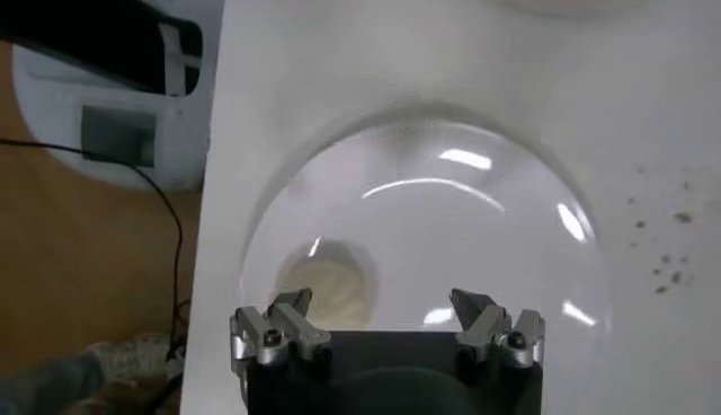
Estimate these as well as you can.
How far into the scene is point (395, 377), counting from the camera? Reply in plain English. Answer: Maybe 13.5 cm.
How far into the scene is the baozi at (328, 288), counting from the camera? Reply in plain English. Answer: Maybe 32.6 cm.
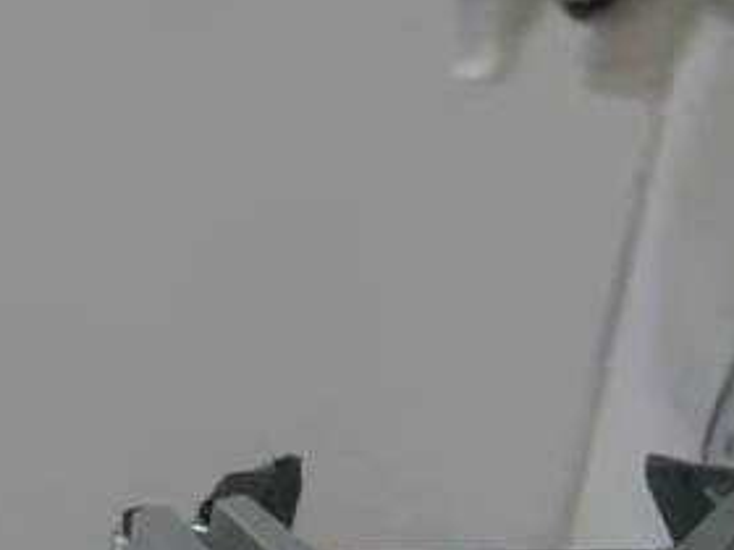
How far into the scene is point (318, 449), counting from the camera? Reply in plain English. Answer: Maybe 67.7 cm.
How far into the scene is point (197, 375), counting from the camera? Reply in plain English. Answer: Maybe 66.2 cm.
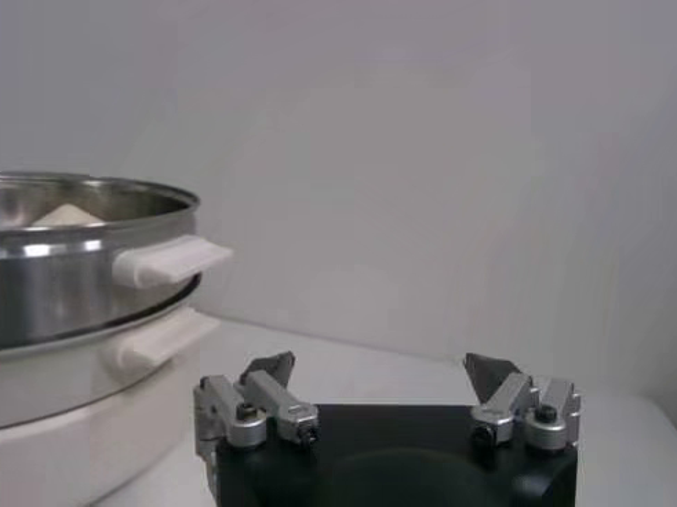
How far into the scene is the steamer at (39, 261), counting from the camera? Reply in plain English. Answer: Maybe 27.6 cm.
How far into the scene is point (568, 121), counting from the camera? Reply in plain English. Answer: Maybe 53.4 cm.
